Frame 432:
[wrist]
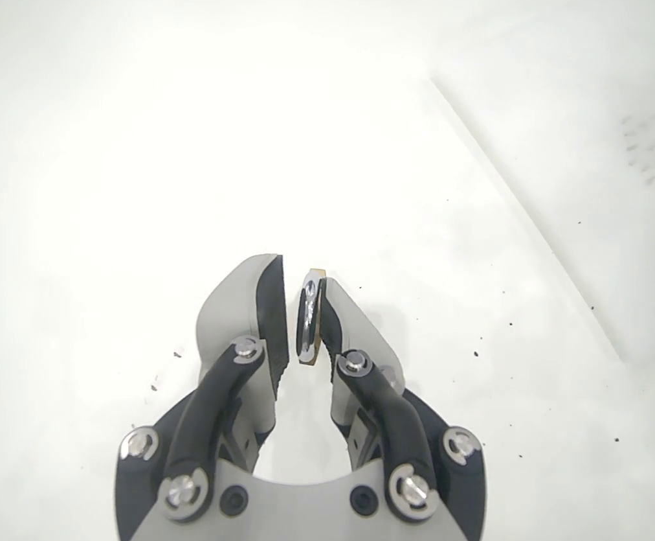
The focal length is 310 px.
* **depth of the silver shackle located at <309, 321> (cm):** 11
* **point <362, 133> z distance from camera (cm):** 19
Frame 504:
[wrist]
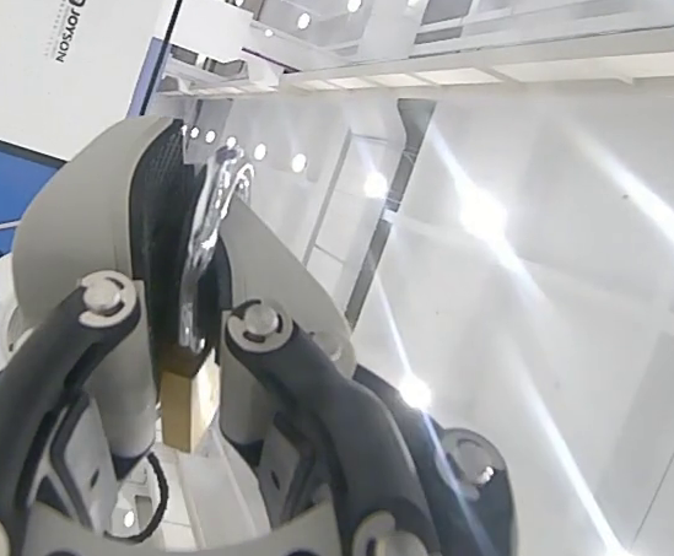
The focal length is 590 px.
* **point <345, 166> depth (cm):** 582
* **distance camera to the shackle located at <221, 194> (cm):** 11
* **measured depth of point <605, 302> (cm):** 447
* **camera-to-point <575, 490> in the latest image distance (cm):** 456
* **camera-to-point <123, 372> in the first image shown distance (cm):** 17
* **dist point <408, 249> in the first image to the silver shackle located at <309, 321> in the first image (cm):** 9
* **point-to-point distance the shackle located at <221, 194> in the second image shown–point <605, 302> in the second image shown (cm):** 472
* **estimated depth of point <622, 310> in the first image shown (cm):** 17
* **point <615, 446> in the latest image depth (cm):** 445
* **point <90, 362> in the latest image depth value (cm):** 8
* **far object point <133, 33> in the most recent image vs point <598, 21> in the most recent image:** point <598, 21> in the most recent image
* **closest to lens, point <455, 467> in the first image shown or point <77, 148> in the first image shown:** point <455, 467> in the first image shown
